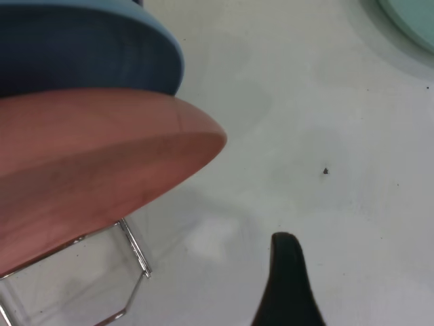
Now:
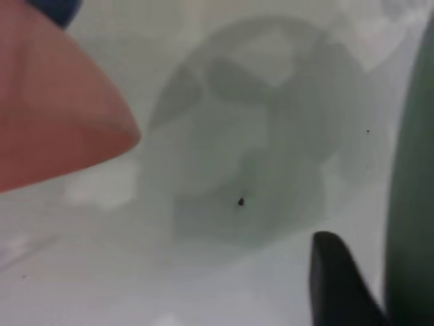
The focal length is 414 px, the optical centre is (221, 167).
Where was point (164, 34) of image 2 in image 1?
[235, 68]
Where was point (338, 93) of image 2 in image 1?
[390, 66]
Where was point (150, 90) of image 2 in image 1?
[235, 111]
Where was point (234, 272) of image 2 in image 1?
[334, 230]
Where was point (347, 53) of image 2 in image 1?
[390, 31]
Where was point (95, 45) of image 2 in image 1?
[191, 91]
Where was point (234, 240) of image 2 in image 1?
[327, 205]
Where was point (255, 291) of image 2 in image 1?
[356, 242]
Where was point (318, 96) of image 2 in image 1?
[372, 74]
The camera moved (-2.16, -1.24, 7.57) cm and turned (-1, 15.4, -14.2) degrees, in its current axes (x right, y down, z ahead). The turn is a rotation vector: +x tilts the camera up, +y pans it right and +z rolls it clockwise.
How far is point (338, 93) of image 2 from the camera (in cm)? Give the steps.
In image 1: (390, 66)
Lens distortion: small
Without the rotation = (390, 66) rotated by (1, -15.4, 14.2) degrees = (290, 94)
Parallax in x = 290 - 338 = -48 px
Pixels from centre = 290 - 221 = 69 px
Depth = (focal length * move right - pixels from centre * move ahead) / parallax = (414 * (-2.16) - 69 * 7.57) / (-48) = (-894.24 - 522.33) / (-48) = -1416.57 / (-48) = 29.5 cm
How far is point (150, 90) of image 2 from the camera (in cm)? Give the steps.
In image 1: (235, 111)
Lens distortion: small
Without the rotation = (235, 111) rotated by (1, -15.4, 14.2) degrees = (138, 94)
Parallax in x = 138 - 150 = -12 px
Pixels from centre = 138 - 221 = -83 px
Depth = (focal length * move right - pixels from centre * move ahead) / parallax = (414 * (-2.16) - (-83) * 7.57) / (-12) = (-894.24 - (-628.31)) / (-12) = -265.93 / (-12) = 22.2 cm
